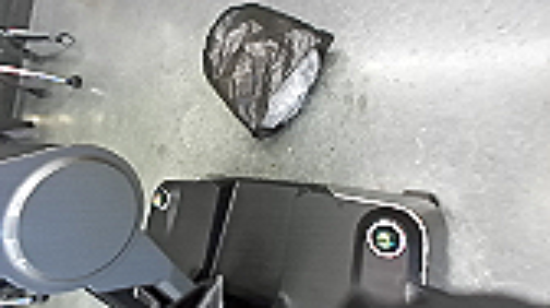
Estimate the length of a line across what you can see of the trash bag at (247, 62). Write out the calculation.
True span: about 30.1 cm
Endpoints: (208, 43), (305, 91)
Apparent span = sqrt((305 - 208)^2 + (91 - 43)^2) = 108 px
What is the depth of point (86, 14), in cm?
170.2
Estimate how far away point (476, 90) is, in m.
0.665
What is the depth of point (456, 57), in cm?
69.4
